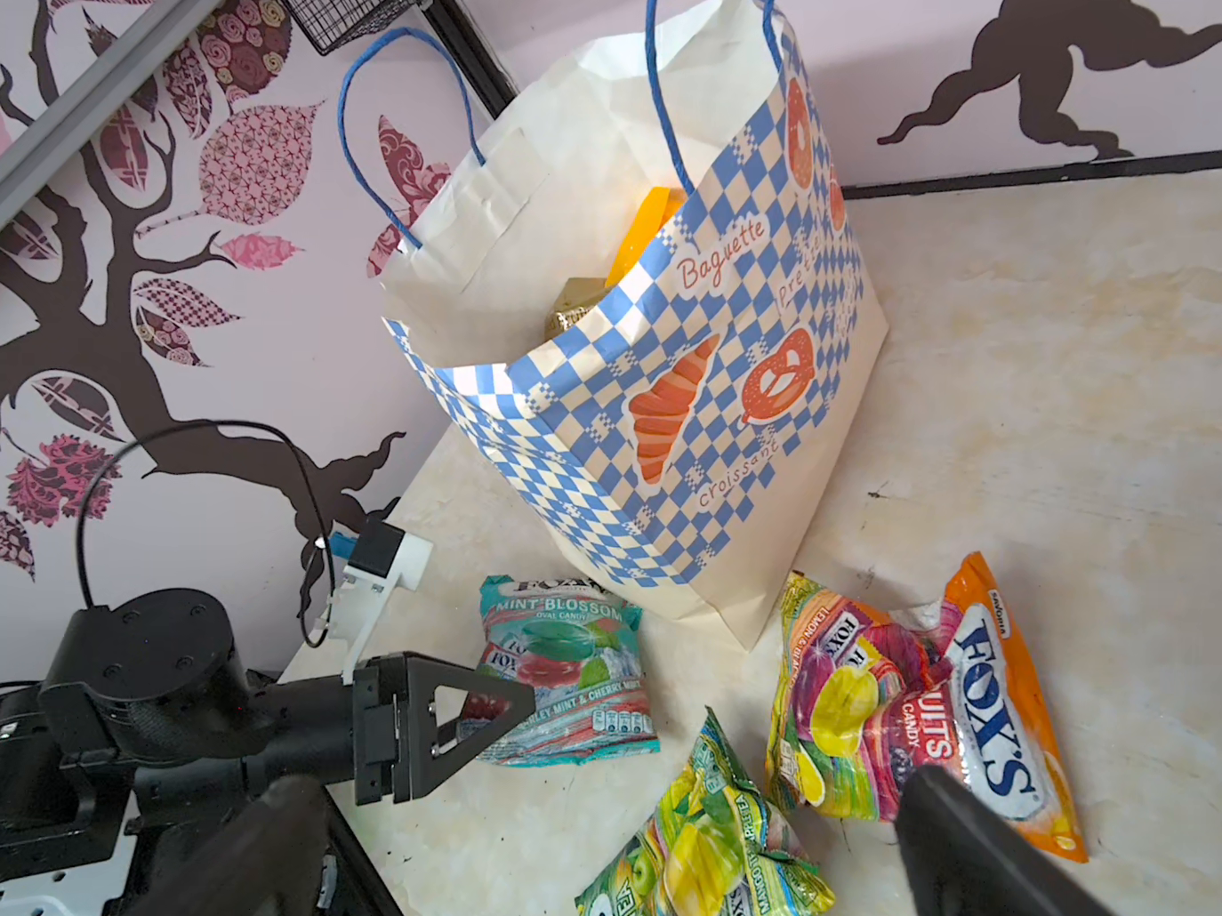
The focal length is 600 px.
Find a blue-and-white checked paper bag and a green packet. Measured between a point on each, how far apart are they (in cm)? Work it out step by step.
Blue-and-white checked paper bag: pixel (683, 526), depth ~ 32.4 cm
Green packet: pixel (707, 900), depth ~ 31.3 cm
Gap in the image plane ~ 18.3 cm
Depth gap = 32.4 - 31.3 = 1.1 cm
Total distance = sqrt(gap in the image plane**2 + depth gap**2) = sqrt(18.3**2 + 1.1**2) = 18.3 cm
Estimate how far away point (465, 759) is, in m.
0.334
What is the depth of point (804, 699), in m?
0.331
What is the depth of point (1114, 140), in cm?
47.5
